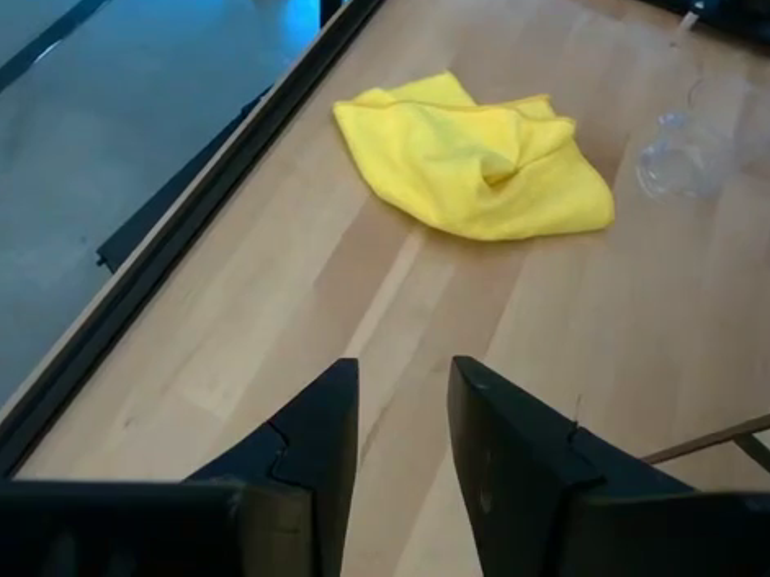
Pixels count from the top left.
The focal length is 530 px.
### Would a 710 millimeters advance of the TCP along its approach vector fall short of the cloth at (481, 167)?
no

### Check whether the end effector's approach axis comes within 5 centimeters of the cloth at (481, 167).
no

